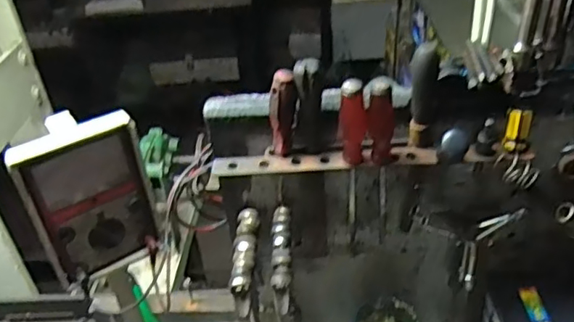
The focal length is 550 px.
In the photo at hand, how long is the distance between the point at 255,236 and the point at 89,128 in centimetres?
21.8

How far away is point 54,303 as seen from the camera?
0.93 metres

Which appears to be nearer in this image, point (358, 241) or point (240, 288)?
point (240, 288)

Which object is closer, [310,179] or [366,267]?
[310,179]

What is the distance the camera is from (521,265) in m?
0.69

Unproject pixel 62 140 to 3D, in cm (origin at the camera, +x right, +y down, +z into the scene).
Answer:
(-21.6, -2.0, 52.7)

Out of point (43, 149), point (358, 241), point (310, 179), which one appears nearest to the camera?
point (43, 149)

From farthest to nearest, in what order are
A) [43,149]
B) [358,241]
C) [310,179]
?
[358,241] → [310,179] → [43,149]

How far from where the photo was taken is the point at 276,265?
1.917ft

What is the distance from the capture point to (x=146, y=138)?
1.05 m

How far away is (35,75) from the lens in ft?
3.70

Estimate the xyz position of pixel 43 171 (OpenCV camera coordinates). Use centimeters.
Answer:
(-23.8, 1.0, 53.5)

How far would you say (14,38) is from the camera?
1.07 m

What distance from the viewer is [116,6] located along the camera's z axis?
2730 millimetres

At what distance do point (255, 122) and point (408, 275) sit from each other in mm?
310

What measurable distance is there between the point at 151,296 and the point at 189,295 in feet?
0.17

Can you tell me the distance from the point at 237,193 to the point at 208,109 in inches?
4.48

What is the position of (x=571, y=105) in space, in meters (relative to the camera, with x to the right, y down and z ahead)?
(0.290, -0.057, 0.558)

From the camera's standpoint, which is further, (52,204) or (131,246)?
(131,246)

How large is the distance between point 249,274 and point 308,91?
20.2 cm

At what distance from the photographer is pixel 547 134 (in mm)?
591

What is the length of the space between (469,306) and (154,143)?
2.112ft

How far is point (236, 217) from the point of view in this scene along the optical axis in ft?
2.15
